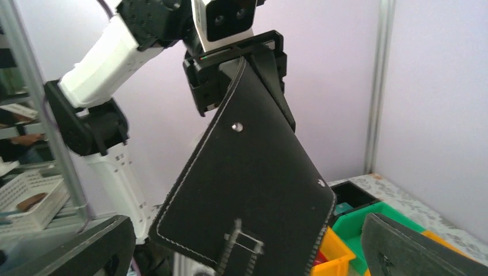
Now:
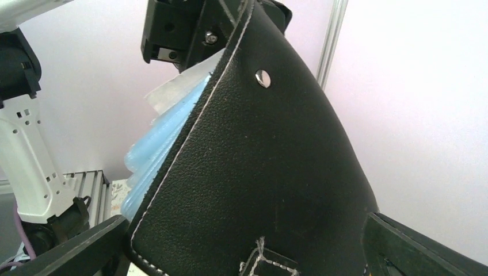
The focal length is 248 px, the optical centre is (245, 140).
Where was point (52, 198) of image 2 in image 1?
[145, 222]
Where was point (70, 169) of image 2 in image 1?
[156, 201]
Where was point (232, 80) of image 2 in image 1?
moved
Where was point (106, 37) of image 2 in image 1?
[178, 89]
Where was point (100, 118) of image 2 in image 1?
[177, 156]
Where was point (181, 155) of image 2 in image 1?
moved
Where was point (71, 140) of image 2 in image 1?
[155, 176]
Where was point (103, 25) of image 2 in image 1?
[175, 79]
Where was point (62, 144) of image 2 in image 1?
[149, 181]
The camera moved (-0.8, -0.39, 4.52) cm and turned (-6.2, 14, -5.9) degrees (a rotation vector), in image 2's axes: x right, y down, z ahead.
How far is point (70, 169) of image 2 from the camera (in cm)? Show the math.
Match in image 1: (156, 201)
Lens distortion: small
Corrected for the turn = (156, 201) rotated by (6.2, -14, 5.9) degrees = (77, 165)
Parallax in x = 77 - 70 = 7 px, too small to triangulate
Estimated depth ≈ 70.9 cm
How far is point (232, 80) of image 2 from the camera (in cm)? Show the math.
Match in image 1: it moved, so can't triangulate
Estimated depth ≈ 9.0 cm
